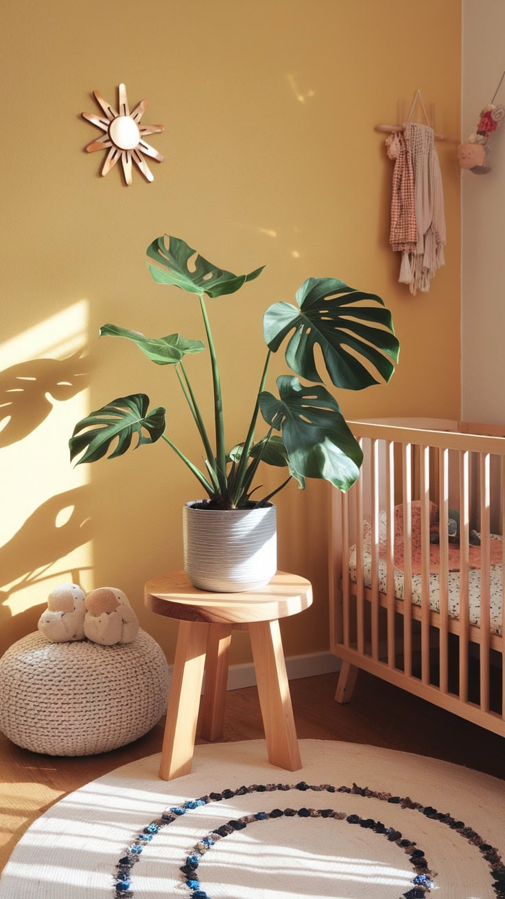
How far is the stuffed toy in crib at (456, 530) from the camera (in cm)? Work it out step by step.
Edges: (430, 535), (479, 535)
Actual size ≈ 14.8 cm
Apparent size = 479 − 430 = 49 px
Focal length ≈ 820 px
Depth = focal length × actual size / apparent size = 820 × 14.8 / 49 = 247.7 cm
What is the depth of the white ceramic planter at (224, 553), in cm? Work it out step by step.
Edges: (183, 547), (277, 547)
Actual size ≈ 21.8 cm
Apparent size = 277 − 183 = 94 px
Depth = focal length × actual size / apparent size = 820 × 21.8 / 94 = 190.2 cm
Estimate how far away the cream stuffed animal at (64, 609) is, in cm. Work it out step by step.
Edges: (62, 584), (62, 643)
Actual size ≈ 15.6 cm
Apparent size = 643 − 584 = 59 px
Depth = focal length × actual size / apparent size = 820 × 15.6 / 59 = 216.8 cm
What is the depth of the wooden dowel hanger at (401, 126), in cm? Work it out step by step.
Edges: (414, 93), (457, 145)
Actual size ≈ 22.4 cm
Apparent size = √((457 − 414)² + (145 − 93)²) = 67 px
Depth = focal length × actual size / apparent size = 820 × 22.4 / 67 = 274.1 cm
